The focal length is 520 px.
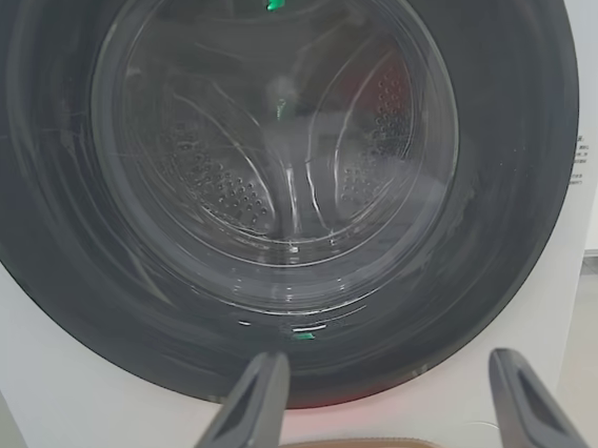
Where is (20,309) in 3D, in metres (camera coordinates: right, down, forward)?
(-0.241, 0.077, 0.482)

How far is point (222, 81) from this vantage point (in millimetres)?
459

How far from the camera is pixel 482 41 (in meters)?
0.379

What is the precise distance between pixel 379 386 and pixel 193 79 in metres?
0.319

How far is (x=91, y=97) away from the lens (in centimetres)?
43.0

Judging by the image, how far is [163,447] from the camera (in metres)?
0.542

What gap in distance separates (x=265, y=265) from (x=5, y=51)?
0.865 feet

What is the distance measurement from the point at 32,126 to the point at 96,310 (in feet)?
0.498

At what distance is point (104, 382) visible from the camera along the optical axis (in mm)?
511

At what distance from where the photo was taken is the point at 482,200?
0.421 m

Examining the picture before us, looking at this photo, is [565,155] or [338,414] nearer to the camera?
[565,155]

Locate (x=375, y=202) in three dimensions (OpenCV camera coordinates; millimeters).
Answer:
(75, -19, 493)

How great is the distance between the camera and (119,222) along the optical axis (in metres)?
0.462

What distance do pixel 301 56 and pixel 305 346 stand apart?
253 mm

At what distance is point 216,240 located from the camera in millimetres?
510

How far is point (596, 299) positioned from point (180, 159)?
989mm

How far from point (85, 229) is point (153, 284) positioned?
0.228 feet

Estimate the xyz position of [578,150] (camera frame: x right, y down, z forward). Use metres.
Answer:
(0.249, -0.066, 0.433)

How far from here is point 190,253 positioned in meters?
0.499
